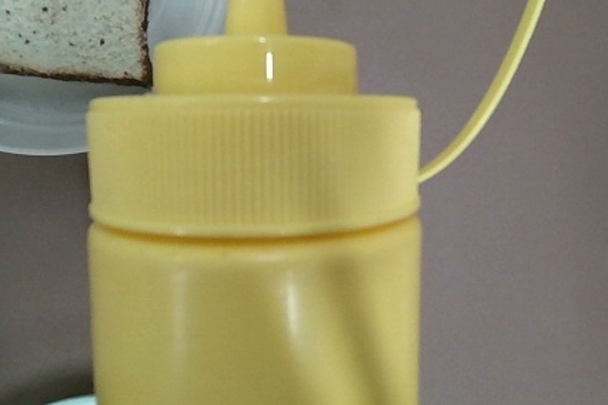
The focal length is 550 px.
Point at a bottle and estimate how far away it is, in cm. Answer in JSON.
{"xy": [253, 245], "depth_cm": 8.0}
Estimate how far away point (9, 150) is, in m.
0.263
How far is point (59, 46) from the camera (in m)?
0.271
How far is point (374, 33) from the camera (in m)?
0.314
